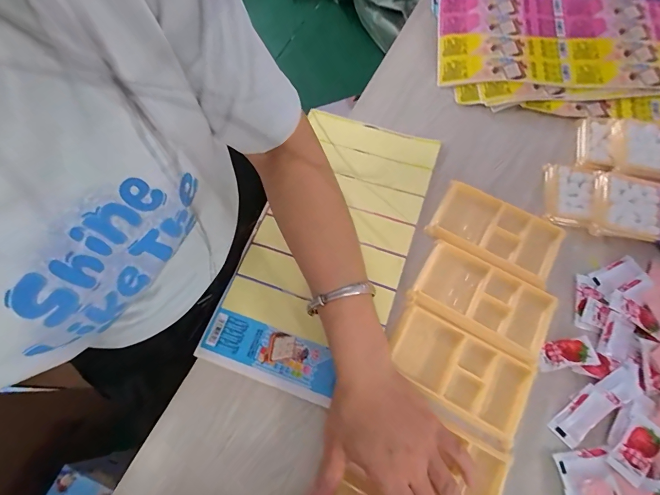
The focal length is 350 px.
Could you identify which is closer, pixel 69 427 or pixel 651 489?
pixel 651 489

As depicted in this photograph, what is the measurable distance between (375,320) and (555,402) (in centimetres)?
19.6

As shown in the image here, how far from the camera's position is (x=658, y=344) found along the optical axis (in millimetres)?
347

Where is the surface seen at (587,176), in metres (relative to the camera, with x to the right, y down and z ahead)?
(0.303, -0.083, 0.415)

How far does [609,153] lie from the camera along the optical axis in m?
0.44

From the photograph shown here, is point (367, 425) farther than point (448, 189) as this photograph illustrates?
No

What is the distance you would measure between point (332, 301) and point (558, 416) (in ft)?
0.80

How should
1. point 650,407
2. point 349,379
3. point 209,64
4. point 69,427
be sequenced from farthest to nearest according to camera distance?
point 69,427 > point 650,407 > point 349,379 > point 209,64

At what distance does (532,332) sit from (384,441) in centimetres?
19.2

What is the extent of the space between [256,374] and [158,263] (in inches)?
5.73

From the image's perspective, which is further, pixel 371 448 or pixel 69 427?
pixel 69 427

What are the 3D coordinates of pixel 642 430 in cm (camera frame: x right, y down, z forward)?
(28.3, 16.6, 32.0)

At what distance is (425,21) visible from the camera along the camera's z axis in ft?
1.75

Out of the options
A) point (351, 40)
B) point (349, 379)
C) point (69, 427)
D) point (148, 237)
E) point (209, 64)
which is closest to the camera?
point (209, 64)

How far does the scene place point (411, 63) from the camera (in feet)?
1.67

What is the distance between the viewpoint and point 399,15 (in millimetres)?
1321

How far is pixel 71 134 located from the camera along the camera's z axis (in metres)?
0.20

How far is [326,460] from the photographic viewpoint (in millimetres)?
294

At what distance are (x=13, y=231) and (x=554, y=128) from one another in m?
0.55

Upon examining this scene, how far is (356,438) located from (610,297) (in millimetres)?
304

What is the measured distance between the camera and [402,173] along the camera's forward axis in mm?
435

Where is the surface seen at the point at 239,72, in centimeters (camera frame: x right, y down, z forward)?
(-6.4, -12.3, 24.9)

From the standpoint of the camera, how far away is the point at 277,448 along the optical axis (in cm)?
33.0
